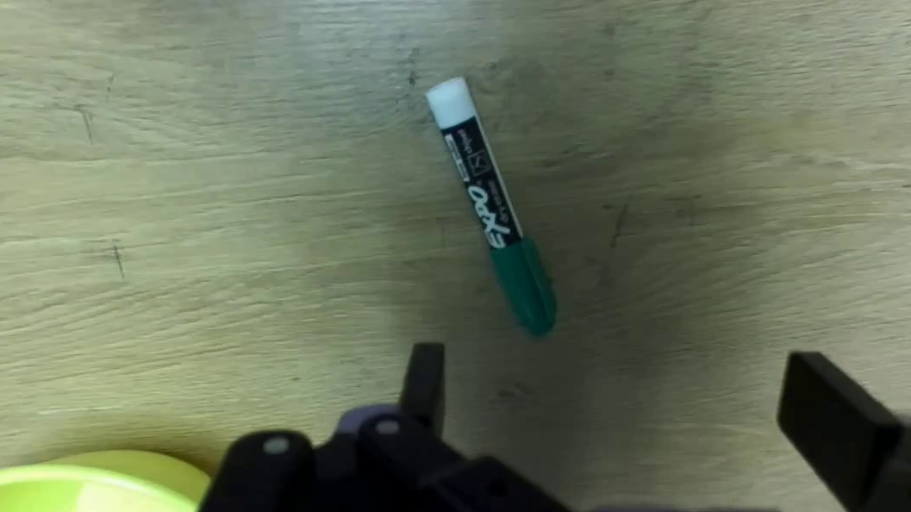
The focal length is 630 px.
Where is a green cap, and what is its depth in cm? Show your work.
Location: (517, 264)
Endpoints: (506, 296), (548, 279)
Size in pixels = √((548 − 506)² + (296 − 279)²) = 45 px
Real size ≈ 2.2 cm
Distance = focal length × real size ÷ size in pixels = 630 × 2.2 ÷ 45 = 30.8 cm
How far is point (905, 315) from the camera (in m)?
0.343
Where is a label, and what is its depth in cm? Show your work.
Location: (467, 147)
Endpoints: (459, 125), (508, 245)
Size in pixels = √((508 − 459)² + (245 − 125)²) = 130 px
Real size ≈ 5.9 cm
Distance = focal length × real size ÷ size in pixels = 630 × 5.9 ÷ 130 = 28.6 cm
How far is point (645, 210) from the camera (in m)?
0.309
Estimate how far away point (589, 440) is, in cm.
35.9
